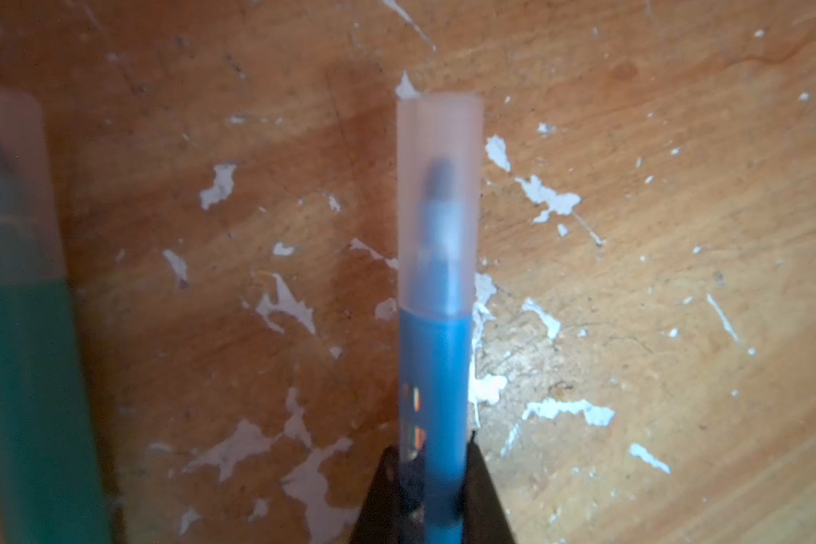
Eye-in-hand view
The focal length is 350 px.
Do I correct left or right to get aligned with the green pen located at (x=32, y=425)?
left
